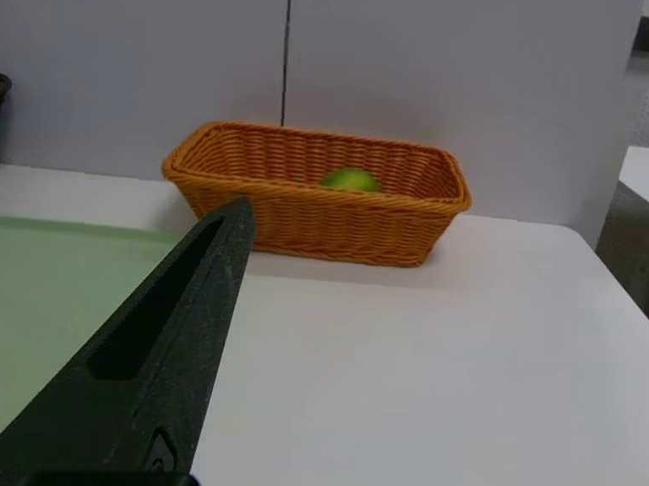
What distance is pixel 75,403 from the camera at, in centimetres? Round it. 7 cm, roughly.
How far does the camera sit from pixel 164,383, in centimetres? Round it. Roughly 8 cm.
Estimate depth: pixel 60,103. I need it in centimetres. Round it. Estimated at 69 cm.
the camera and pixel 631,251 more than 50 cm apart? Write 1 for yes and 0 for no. 1
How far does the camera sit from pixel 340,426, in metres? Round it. It's roughly 0.36 m from the lens.
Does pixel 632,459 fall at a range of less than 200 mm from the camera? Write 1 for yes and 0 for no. 0
